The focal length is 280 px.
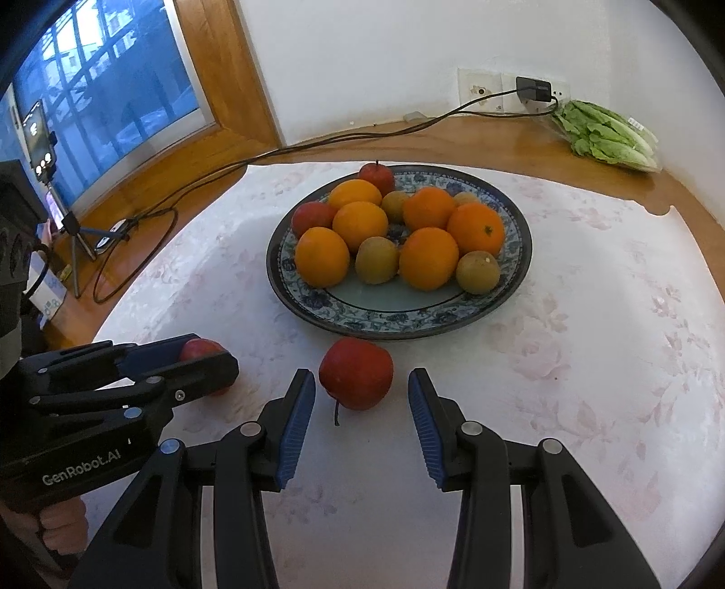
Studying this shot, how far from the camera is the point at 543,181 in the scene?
0.220 metres

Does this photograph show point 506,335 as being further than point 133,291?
No

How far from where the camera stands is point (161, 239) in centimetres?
31.1

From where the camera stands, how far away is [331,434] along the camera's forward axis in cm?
11.9

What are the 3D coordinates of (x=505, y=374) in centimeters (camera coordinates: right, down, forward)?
(7.0, 3.4, 12.0)

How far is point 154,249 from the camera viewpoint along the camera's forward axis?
0.297 meters

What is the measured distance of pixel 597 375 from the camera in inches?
4.09

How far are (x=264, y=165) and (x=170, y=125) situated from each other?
33.4 cm

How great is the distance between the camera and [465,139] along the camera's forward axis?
12.71 inches

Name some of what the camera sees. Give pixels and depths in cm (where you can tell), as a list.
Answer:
- patterned plate (399, 317): 14.4 cm
- apple (199, 350): 12.6 cm
- black cable (316, 142)

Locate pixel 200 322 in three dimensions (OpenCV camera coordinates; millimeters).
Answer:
(-118, 13, 180)

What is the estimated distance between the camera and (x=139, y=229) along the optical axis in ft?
1.256

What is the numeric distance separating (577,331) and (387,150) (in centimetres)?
31.7

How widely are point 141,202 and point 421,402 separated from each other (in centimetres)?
65.1

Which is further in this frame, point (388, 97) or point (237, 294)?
point (388, 97)

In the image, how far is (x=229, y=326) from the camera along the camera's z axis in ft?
0.564

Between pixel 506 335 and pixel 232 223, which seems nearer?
pixel 506 335

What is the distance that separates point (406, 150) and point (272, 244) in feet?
0.794
